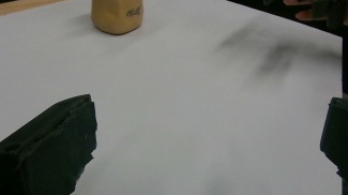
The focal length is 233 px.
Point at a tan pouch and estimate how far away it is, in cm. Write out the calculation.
Pixel: (117, 2)
Endpoints: (92, 2), (141, 2)
Size in the image = 141 - 92 = 49 px
True size ≈ 7.3 cm
Distance = focal length * true size / size in the image = 233 * 7.3 / 49 = 34.7 cm
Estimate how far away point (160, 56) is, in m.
0.334
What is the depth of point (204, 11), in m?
0.501
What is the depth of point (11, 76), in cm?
25.4
